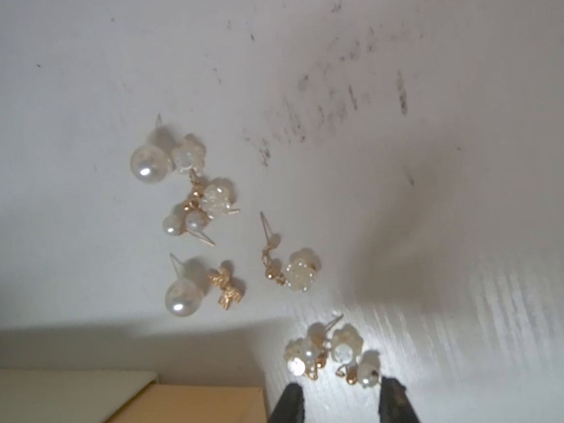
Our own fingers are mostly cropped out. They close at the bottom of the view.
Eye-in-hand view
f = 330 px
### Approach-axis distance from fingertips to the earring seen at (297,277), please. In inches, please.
Around 1.4 inches forward.

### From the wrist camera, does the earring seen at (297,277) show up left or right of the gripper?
The earring seen at (297,277)? left.

